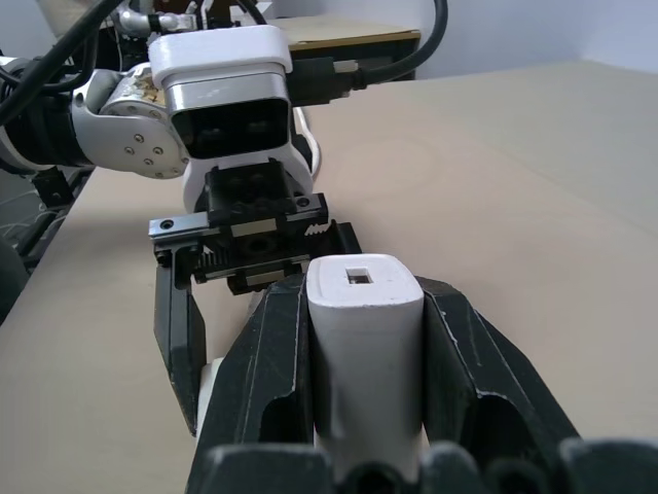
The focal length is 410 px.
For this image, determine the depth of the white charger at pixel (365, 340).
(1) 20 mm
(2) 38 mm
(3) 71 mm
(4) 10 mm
3
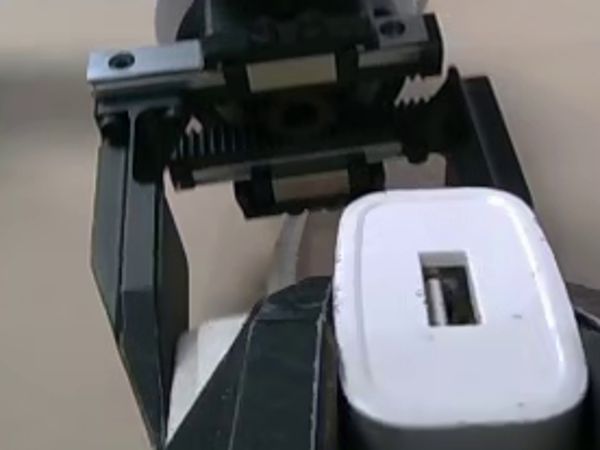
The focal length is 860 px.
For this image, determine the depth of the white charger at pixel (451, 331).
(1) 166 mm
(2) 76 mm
2
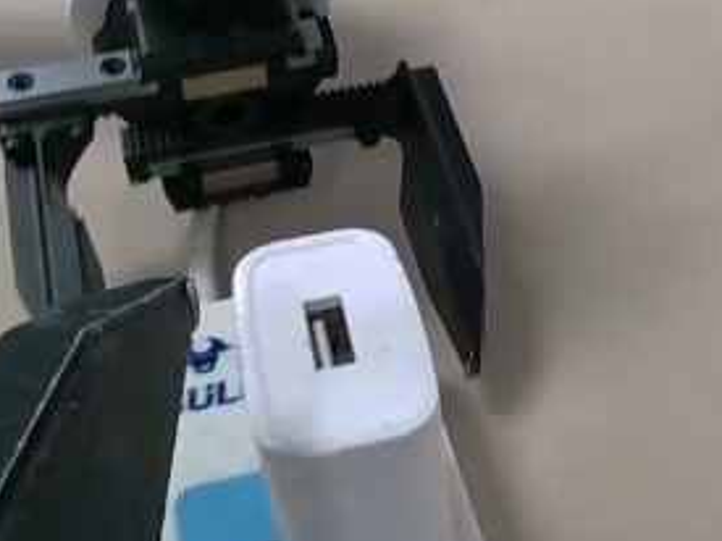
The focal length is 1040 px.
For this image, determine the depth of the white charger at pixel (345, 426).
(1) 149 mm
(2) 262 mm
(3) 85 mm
1
